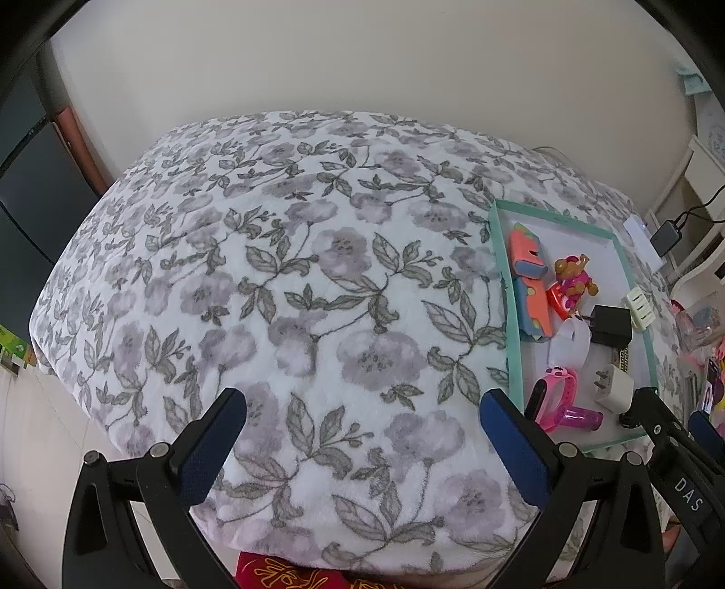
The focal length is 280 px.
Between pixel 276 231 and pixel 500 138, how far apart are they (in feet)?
1.60

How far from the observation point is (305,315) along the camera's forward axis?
265 millimetres

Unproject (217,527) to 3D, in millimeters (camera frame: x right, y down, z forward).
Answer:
(-128, 192, 167)

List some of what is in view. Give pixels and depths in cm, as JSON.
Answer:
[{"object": "floral blanket", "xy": [281, 281], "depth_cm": 28.4}, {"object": "box", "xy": [513, 317], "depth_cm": 23.4}]

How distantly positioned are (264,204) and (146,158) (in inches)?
20.59

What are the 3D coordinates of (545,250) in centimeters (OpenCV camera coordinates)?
(23.6, -7.8, 29.5)

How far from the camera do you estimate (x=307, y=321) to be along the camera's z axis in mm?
263

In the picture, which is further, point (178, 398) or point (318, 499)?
point (178, 398)

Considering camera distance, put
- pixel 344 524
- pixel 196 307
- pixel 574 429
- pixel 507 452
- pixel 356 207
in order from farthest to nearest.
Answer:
1. pixel 356 207
2. pixel 196 307
3. pixel 574 429
4. pixel 344 524
5. pixel 507 452

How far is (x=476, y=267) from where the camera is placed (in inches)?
11.28

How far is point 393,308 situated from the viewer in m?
0.27

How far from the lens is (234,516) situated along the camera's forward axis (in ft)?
0.57

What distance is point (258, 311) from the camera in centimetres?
26.8

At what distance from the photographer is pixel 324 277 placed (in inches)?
11.23

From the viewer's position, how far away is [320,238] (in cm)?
30.9

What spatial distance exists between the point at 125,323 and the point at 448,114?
0.66 meters

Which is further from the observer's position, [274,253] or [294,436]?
[274,253]

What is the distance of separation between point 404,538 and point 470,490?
68 mm
